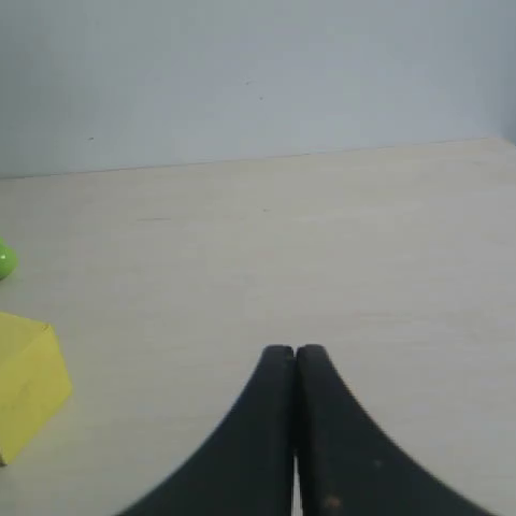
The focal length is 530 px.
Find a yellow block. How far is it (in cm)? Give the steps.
Pixel: (8, 381)
Edges: (9, 314), (9, 461)
Apparent size = 461 - 314 = 147 px
Actual size: about 8.7 cm
Distance = focal length * actual size / apparent size = 530 * 8.7 / 147 = 31.4 cm
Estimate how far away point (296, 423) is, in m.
0.099
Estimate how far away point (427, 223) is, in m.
0.550
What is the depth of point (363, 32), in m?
0.639
